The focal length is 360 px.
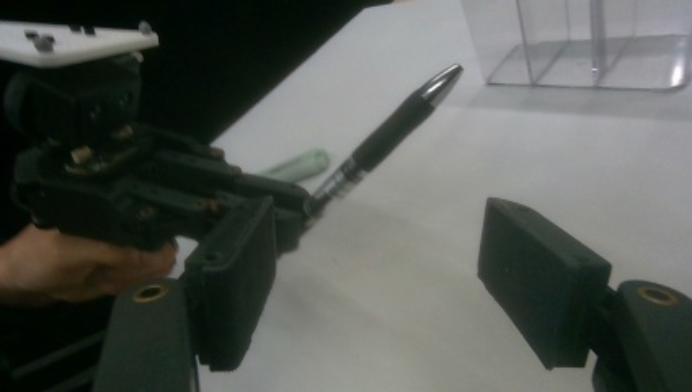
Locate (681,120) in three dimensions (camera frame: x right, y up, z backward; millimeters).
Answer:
(181, 41, -190)

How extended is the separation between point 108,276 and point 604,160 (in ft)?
0.922

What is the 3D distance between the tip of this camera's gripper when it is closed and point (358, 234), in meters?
0.137

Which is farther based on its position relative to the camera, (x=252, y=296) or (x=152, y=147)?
(x=152, y=147)

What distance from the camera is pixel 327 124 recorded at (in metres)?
0.379

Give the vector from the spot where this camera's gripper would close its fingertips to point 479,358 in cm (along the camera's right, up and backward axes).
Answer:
(5.1, -6.7, -4.6)

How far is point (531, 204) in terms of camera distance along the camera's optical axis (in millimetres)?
199

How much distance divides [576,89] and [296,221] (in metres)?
0.214

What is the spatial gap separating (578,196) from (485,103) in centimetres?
11.6

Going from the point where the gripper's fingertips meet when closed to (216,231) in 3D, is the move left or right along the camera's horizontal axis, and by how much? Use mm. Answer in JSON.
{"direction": "left", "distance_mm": 38}

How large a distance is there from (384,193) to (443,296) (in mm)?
96

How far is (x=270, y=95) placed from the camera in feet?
1.711

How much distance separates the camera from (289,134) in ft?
1.328

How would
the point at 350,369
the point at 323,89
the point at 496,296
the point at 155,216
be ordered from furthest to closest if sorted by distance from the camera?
the point at 323,89, the point at 350,369, the point at 155,216, the point at 496,296

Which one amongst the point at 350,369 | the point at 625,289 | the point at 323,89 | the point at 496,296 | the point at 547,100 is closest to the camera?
the point at 625,289

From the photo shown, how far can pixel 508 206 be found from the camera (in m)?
0.092

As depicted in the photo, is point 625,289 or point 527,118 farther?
point 527,118

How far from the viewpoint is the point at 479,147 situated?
249 millimetres

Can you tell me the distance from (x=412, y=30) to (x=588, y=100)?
10.54 inches

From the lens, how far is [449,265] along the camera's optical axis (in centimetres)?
19.8

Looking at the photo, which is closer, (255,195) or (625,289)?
(625,289)

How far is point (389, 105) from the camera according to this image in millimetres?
345

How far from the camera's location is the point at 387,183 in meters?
0.269

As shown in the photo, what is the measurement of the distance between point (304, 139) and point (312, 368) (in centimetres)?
24.4

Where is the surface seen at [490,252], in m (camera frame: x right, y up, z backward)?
(0.039, -0.015, -0.096)

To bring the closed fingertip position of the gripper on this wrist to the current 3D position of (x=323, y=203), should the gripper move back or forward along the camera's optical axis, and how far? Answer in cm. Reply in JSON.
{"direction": "forward", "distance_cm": 5.4}

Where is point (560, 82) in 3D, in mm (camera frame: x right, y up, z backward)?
(149, 79, -245)
